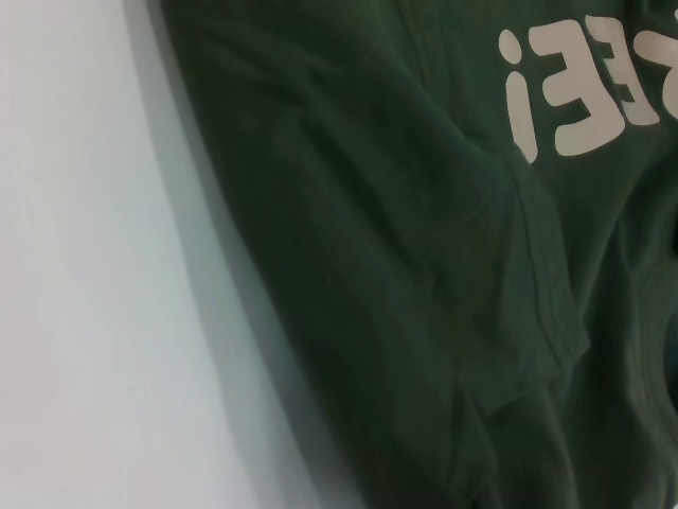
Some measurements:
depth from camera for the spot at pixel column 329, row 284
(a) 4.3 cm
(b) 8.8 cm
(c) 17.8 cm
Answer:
(c)
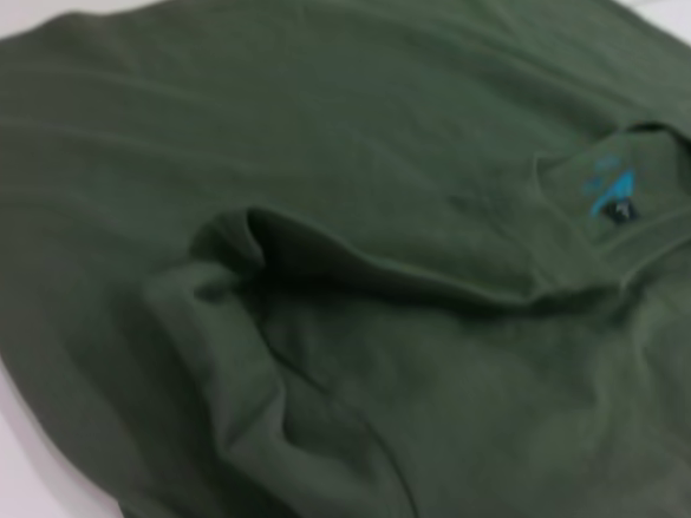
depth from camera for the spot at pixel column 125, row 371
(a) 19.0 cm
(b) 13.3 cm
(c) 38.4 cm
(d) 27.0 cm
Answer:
(d)
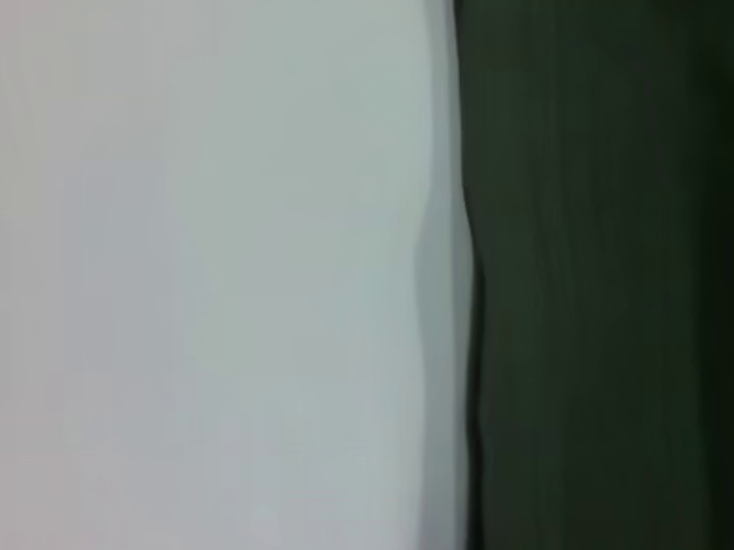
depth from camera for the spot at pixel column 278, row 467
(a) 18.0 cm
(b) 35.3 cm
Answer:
(a)
